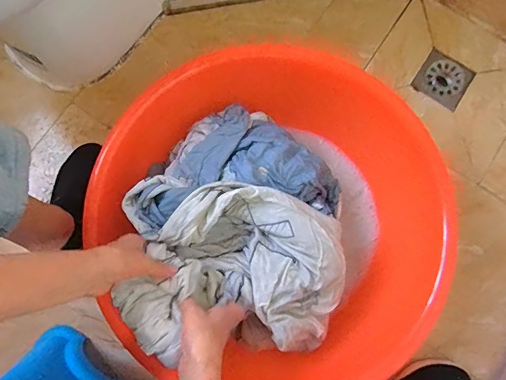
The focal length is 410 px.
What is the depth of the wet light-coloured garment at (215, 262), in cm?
55.5
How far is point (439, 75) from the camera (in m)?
0.809
